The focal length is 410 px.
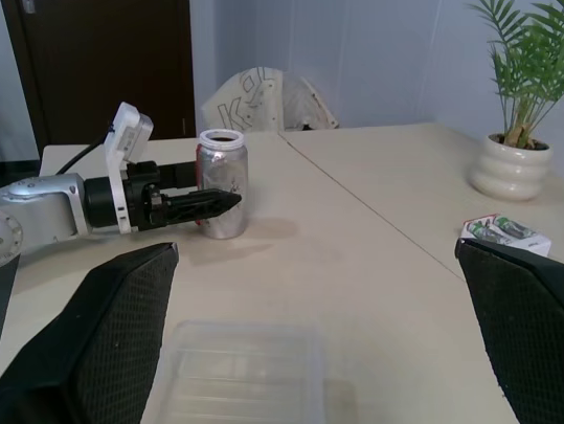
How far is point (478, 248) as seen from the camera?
0.094 m

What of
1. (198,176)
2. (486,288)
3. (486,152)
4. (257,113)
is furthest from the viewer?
(257,113)

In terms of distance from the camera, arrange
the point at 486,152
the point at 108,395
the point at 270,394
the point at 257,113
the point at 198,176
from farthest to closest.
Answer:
the point at 257,113 > the point at 486,152 > the point at 198,176 > the point at 270,394 > the point at 108,395

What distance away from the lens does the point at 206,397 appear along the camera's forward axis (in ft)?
0.895

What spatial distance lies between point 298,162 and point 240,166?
266mm

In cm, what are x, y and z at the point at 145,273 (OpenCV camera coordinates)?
(-2.7, 1.2, 8.3)

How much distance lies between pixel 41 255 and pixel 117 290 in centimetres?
39.3

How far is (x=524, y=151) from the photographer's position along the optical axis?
0.587m

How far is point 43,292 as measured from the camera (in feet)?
1.172

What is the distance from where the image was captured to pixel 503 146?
60.1cm

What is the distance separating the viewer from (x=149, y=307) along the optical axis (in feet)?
0.275

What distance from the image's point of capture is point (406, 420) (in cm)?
26.6

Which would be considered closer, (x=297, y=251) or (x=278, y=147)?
(x=297, y=251)

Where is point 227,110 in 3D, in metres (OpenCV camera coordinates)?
(-0.193, -0.366, 1.509)

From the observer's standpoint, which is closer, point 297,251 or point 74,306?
point 74,306

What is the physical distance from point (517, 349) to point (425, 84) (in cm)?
100.0

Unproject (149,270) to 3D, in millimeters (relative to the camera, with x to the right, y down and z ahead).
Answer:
(-27, 12, 86)

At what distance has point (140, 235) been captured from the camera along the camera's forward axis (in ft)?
1.478

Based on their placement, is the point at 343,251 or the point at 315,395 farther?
the point at 343,251

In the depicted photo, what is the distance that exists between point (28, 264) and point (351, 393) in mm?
317

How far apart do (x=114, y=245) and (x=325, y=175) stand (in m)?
0.335

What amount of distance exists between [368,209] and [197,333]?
0.303m

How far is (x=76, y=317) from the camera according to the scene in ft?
0.214
